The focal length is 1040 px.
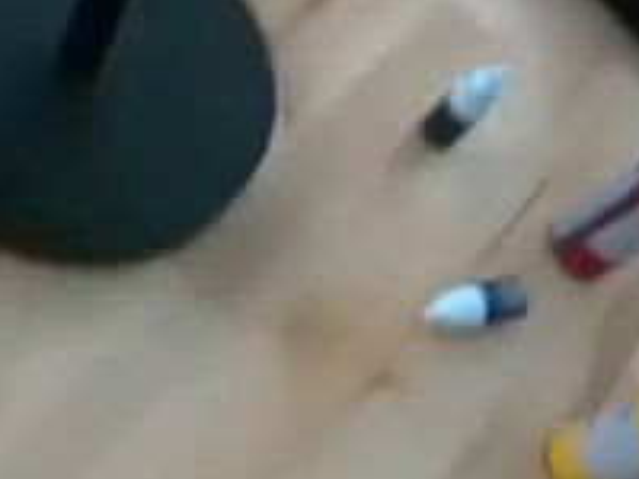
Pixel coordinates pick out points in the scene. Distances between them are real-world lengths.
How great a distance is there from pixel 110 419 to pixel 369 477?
102mm

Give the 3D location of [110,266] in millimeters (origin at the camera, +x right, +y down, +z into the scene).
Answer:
(-76, 11, 375)

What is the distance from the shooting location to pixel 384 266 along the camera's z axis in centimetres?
43.3

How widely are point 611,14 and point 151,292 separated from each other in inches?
12.62

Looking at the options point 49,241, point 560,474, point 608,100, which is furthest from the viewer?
point 608,100

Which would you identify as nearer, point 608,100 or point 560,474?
point 560,474

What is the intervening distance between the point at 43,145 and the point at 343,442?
15.3 centimetres

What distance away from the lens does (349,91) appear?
0.465m

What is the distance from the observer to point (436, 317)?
16.58 inches

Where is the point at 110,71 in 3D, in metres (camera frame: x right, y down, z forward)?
(-0.075, -0.059, 0.380)

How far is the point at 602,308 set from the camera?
0.479 metres

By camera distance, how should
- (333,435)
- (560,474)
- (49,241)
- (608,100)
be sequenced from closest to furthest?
(49,241) → (333,435) → (560,474) → (608,100)

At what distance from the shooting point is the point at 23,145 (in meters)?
0.353

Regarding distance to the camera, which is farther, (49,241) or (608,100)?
(608,100)

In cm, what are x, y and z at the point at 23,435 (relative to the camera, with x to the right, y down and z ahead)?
(-9.8, 6.5, 33.6)

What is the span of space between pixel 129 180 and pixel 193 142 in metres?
0.031

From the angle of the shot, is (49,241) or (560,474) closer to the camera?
(49,241)

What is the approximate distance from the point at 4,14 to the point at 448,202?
0.659 ft

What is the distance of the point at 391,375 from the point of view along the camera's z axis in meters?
0.411

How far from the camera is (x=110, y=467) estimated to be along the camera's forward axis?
0.344m

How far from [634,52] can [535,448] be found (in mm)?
244

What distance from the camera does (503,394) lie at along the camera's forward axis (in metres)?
0.433

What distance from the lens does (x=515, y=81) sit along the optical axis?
1.692 feet
